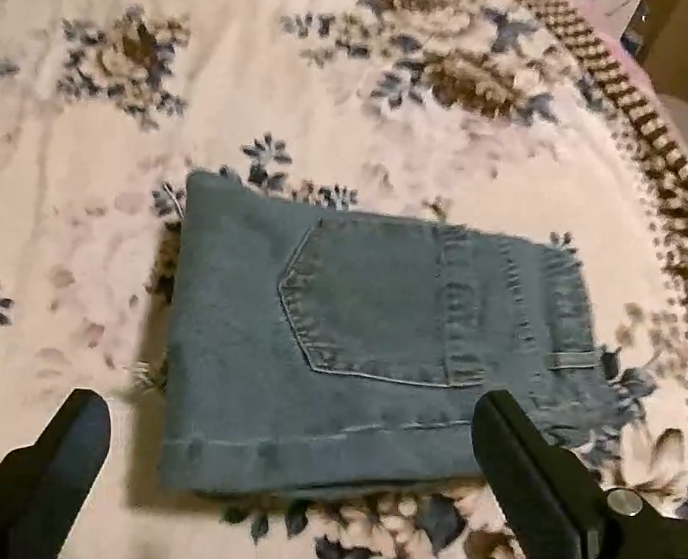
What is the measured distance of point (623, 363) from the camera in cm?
46.3

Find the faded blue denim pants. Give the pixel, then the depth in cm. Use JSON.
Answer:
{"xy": [369, 337], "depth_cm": 33.6}

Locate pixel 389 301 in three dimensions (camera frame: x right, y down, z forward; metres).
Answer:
(0.031, 0.015, 0.354)

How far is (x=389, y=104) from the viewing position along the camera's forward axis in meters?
0.584

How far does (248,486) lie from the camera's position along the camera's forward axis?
265 millimetres

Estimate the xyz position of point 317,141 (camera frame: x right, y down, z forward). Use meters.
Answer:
(-0.027, -0.147, 0.539)

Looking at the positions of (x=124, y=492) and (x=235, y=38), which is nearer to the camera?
(x=124, y=492)

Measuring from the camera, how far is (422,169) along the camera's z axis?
54.2 centimetres

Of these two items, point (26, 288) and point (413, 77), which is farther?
point (413, 77)

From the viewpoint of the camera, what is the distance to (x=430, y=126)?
22.67 inches

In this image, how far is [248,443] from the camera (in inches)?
10.83

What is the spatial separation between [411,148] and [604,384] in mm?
325

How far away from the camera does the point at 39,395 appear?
0.368 m

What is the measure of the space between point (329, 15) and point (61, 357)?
0.562m

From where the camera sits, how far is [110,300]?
0.418 meters

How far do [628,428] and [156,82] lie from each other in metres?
0.632

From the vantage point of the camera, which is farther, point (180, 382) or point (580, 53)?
point (580, 53)

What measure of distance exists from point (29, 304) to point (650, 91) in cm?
91.3
